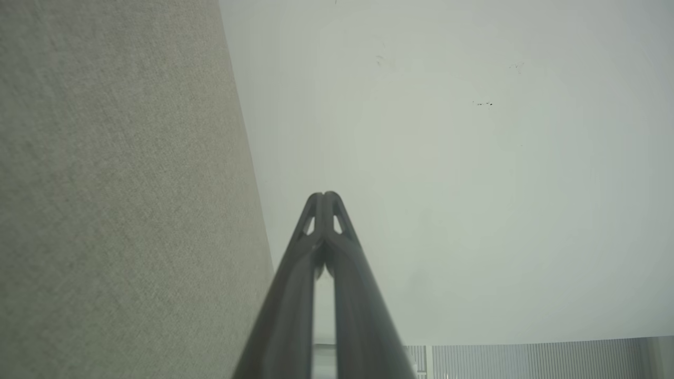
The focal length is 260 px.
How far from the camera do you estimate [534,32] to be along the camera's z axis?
1.682 ft

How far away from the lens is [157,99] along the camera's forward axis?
0.644ft

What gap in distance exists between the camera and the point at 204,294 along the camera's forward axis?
0.859ft

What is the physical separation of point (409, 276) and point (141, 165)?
2.965 feet

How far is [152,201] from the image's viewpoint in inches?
7.54

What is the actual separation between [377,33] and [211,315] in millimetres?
555

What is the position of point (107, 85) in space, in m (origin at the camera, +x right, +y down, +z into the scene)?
(-0.140, -0.059, 0.152)

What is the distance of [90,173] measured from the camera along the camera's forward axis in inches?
5.65

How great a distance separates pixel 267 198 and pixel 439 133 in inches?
19.55

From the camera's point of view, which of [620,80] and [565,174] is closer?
[620,80]

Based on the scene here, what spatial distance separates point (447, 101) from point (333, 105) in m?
0.264

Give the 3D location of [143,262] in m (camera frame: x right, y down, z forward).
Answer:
(-0.140, 0.059, 0.183)

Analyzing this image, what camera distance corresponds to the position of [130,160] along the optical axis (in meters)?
0.171

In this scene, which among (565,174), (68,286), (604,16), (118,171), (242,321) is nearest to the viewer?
(68,286)

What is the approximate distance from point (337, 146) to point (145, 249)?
511 mm

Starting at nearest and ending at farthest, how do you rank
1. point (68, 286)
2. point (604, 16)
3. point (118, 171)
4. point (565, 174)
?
point (68, 286), point (118, 171), point (604, 16), point (565, 174)

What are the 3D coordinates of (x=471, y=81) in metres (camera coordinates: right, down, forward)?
(0.304, -0.222, 0.570)

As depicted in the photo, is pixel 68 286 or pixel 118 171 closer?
pixel 68 286

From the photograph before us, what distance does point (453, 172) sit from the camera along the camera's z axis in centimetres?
69.4

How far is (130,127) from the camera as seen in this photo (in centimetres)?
17.1

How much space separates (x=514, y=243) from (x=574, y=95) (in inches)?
17.28

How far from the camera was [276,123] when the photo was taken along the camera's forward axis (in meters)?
0.624

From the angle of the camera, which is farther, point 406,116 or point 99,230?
point 406,116
